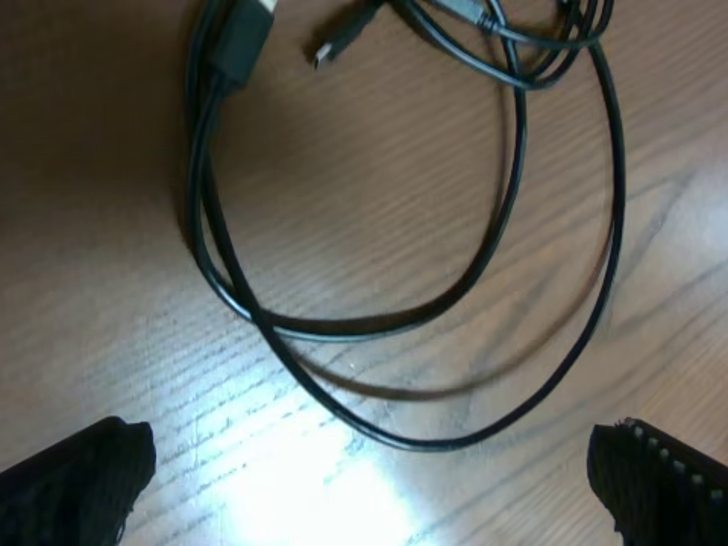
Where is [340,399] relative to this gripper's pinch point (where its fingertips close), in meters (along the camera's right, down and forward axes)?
(-0.010, 0.017, 0.103)

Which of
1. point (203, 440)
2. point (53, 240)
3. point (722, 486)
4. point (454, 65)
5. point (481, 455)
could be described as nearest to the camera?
point (722, 486)

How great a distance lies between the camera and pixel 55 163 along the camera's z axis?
154mm

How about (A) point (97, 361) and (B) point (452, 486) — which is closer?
(A) point (97, 361)

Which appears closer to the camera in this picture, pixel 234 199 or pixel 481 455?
pixel 234 199

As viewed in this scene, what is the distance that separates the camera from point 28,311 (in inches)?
6.07

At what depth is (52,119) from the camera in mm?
152

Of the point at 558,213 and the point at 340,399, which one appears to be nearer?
the point at 340,399

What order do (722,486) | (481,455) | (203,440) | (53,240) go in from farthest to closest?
(481,455) > (203,440) > (53,240) > (722,486)

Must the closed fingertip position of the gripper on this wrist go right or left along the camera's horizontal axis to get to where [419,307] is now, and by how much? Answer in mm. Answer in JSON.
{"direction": "right", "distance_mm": 22}

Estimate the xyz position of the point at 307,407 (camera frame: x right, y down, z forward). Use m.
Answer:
(-0.022, 0.052, 0.193)

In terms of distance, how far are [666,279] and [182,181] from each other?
0.825 ft

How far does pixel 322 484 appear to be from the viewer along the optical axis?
198 mm

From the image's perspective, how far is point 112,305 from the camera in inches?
6.43

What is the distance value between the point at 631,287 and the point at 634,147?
7.2 centimetres

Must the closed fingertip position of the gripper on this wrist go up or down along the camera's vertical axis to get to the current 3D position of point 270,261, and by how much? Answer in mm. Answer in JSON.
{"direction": "up", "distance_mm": 38}

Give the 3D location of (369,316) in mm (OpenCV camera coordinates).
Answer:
(2, 17, 199)

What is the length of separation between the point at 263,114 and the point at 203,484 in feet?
0.446

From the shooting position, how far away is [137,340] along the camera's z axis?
0.549 feet

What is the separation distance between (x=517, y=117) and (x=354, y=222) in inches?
3.54

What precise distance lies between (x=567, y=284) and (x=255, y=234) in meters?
0.153

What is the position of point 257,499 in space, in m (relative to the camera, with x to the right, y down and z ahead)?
(-0.041, 0.087, 0.188)

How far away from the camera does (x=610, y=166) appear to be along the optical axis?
243 mm

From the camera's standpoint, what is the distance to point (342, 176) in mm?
190

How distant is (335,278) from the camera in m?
0.192

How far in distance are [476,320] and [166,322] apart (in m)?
0.129

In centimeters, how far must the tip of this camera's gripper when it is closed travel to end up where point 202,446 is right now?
10.7
